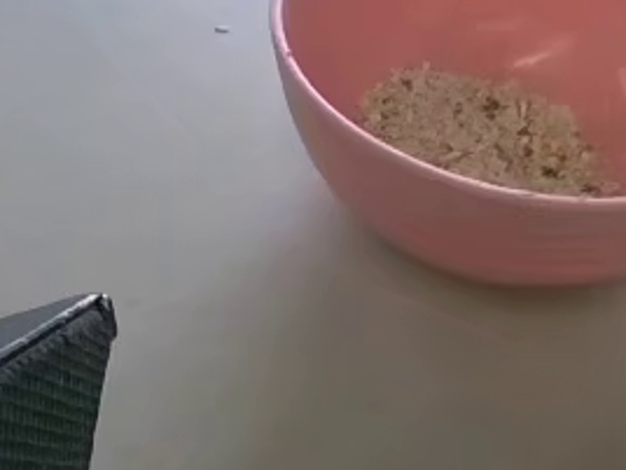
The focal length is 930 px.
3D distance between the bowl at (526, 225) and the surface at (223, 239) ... 0.090 m.
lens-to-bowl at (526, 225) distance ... 0.188 m.
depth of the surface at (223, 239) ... 0.247 m.
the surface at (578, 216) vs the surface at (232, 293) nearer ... The surface at (578, 216).
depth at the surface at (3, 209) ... 0.255 m.
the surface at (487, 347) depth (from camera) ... 0.223 m.
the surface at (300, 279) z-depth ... 0.238 m.
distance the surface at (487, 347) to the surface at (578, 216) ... 0.050 m.
